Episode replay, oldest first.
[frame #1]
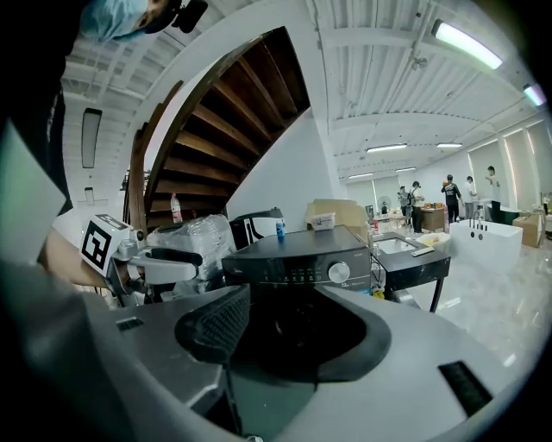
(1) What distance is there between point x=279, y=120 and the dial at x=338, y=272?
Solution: 1896 millimetres
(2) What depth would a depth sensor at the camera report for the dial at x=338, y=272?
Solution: 357 millimetres
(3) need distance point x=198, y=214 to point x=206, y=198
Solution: 280 millimetres
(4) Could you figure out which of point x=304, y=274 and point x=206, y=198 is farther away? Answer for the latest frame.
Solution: Point x=206, y=198
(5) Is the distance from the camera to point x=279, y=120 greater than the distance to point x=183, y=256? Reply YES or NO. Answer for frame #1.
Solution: YES
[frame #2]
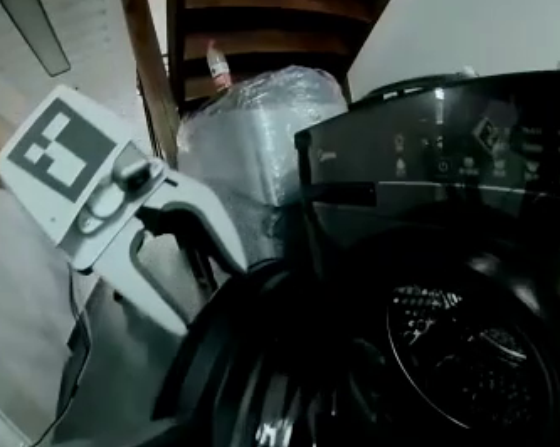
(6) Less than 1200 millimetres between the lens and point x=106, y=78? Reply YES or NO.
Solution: NO
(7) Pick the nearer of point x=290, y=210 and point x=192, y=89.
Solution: Point x=290, y=210
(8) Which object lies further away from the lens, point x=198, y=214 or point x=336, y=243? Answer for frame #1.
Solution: Point x=198, y=214
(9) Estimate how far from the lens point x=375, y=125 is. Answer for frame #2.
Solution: 302 millimetres
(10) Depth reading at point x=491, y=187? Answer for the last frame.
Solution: 194 millimetres
